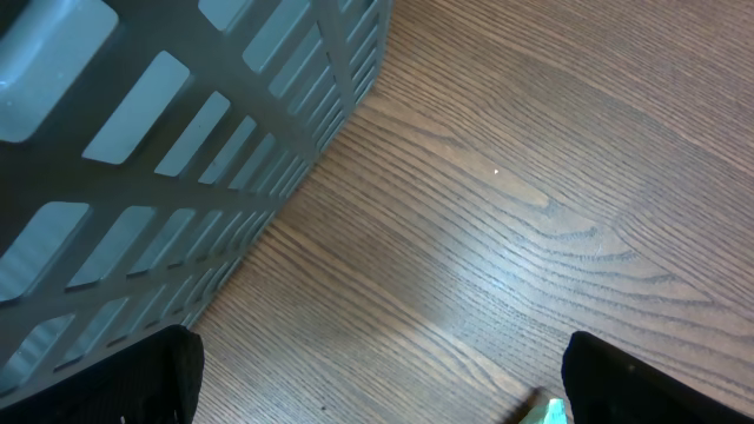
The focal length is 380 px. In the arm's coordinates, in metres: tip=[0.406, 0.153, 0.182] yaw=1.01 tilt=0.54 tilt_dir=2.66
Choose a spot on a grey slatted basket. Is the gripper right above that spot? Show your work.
Grey slatted basket: pixel (179, 100)
Where the gripper would land: (388, 280)
Error right in the image ≈ -0.052 m
Error up in the image ≈ 0.064 m
Image right, in the arm's axes = (cos(yaw), sin(yaw)) = (cos(1.01), sin(1.01)) = (0.532, 0.847)
Image up, in the arm's axes = (-sin(yaw), cos(yaw)) = (-0.847, 0.532)
Move = error right × image right + error up × image up = -0.052 × (0.532, 0.847) + 0.064 × (-0.847, 0.532) = (-0.082, -0.010) m
New position = tip + move = (0.406, 0.153) + (-0.082, -0.010) = (0.324, 0.143) m
Distance to move = √((-0.082)² + (-0.010)²) = 0.083 m
Lined up (within 0.02 m)? 0.083 ≥ 0.02, so no
